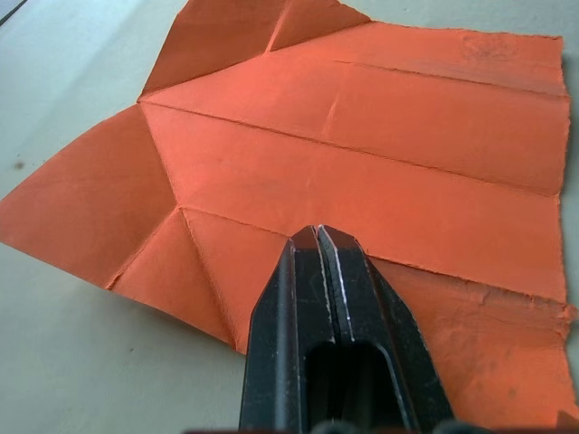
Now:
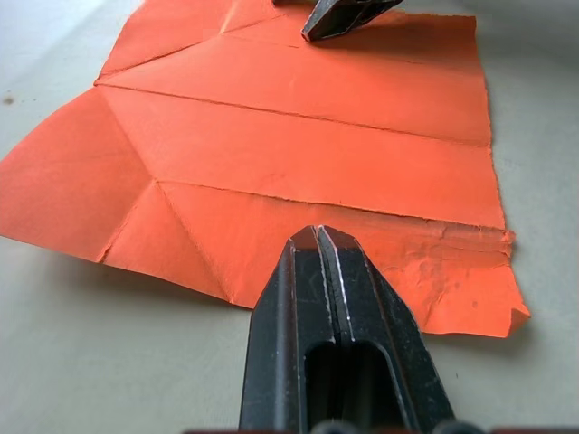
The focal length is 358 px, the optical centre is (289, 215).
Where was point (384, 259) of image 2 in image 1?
hidden
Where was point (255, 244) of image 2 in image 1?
hidden
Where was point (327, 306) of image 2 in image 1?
on the gripper
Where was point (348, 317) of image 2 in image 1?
on the gripper
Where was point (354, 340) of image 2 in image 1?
on the gripper
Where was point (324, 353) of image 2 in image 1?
on the gripper
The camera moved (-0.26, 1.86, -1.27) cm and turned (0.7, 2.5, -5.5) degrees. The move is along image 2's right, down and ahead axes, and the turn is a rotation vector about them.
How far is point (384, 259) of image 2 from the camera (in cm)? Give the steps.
Same point in image 1: hidden, so can't triangulate
Estimated depth ~ 9.9 cm
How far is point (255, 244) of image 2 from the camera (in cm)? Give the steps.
Same point in image 1: hidden, so can't triangulate
Estimated depth ~ 9.9 cm
